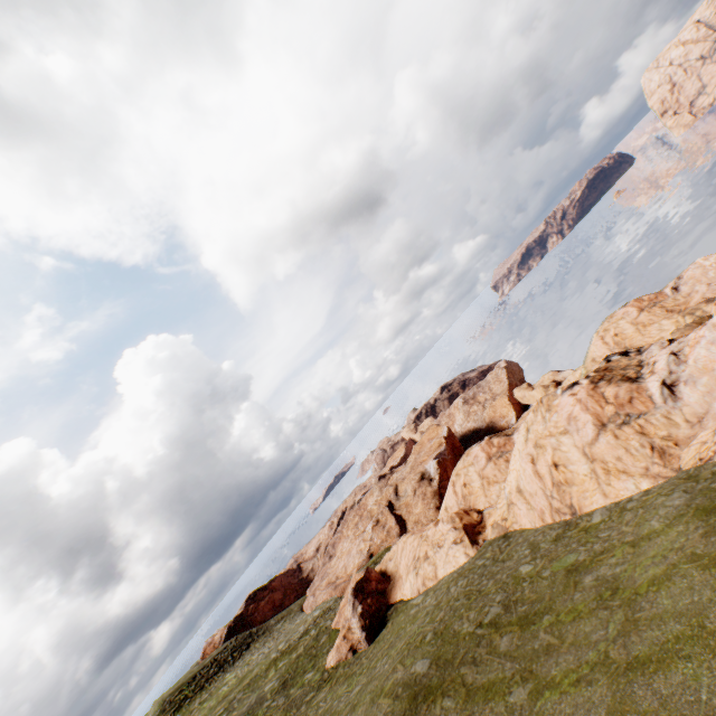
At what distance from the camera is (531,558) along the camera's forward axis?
19500 millimetres

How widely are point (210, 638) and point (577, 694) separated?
289 ft

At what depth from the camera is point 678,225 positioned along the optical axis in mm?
76000

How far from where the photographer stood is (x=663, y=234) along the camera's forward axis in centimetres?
7919

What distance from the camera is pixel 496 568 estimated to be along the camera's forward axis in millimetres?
21297

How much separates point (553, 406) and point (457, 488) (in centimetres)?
1667

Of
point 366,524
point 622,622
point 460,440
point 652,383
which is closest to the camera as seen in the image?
point 622,622

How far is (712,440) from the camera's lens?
54.6 ft

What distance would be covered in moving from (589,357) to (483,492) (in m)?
24.2

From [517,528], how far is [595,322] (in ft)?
217

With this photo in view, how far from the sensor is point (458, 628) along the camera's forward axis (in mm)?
17828

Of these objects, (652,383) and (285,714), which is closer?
(652,383)

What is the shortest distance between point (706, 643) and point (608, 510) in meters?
11.3

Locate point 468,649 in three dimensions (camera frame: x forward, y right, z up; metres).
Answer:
(15.75, 4.85, -12.82)

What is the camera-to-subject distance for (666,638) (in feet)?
31.8

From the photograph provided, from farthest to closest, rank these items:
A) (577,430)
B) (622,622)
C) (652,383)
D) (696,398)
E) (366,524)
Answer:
1. (366,524)
2. (577,430)
3. (652,383)
4. (696,398)
5. (622,622)

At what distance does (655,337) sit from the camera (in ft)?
123

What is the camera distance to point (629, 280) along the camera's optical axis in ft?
251

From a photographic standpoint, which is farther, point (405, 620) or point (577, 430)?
point (405, 620)

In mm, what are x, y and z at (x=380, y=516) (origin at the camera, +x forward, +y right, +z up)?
(57438, 3680, -25398)

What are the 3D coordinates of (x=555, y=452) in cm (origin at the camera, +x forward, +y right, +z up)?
(2252, 1242, -595)

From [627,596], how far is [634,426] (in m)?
10.3

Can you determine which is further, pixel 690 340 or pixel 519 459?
pixel 519 459
